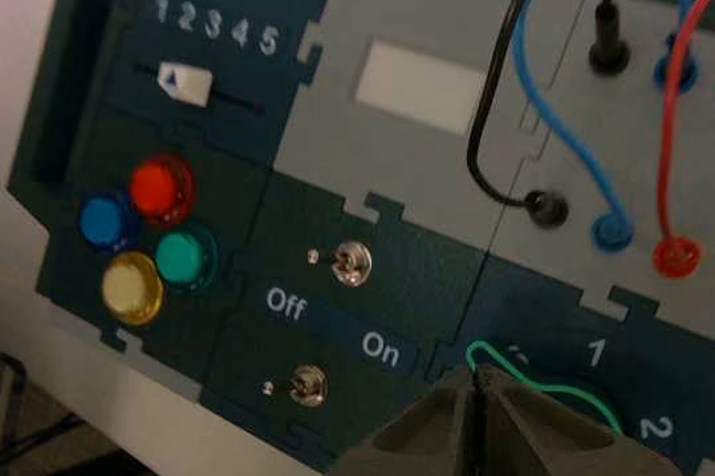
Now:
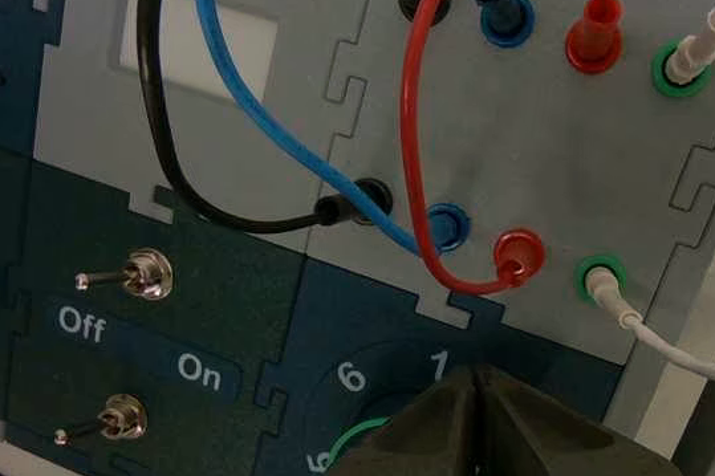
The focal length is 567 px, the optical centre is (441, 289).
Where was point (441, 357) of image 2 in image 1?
[598, 345]
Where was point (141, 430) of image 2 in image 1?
[321, 398]
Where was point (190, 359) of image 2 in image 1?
[374, 338]
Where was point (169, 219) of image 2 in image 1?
[375, 219]
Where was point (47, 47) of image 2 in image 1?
[300, 86]
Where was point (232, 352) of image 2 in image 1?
[412, 332]
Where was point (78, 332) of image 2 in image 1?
[282, 310]
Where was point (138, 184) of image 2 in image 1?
[353, 192]
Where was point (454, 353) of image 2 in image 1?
[610, 342]
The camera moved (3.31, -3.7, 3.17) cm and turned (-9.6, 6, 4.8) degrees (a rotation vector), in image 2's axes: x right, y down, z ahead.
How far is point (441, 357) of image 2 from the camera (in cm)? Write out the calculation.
Same point in image 1: (598, 345)
Lens distortion: small
With the camera's turn undone = (598, 345) rotated by (9.6, -6, -4.8) degrees = (536, 239)
Disparity in y = 239 - 357 = -118 px
Pixels from centre = 239 - 289 = -50 px
Depth = (focal length · move down - pixels from centre · move ahead) / disparity = (567 · (-3.7) - (-50) · 3.17) / (-118) = (-2097.9 - (-158.5)) / (-118) = -1939.4 / (-118) = 16.4 cm
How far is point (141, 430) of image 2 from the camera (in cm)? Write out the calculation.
Same point in image 1: (321, 398)
Lens distortion: small
With the camera's turn undone = (321, 398) rotated by (9.6, -6, -4.8) degrees = (266, 316)
Disparity in x = 266 - 141 = 125 px
Pixels from centre = 266 - 441 = -175 px
Depth = (focal length · move right - pixels from centre · move ahead) / disparity = (567 · 3.31 - (-175) · 3.17) / 125 = (1876.77 - (-554.75)) / 125 = 2431.52 / 125 = 19.5 cm
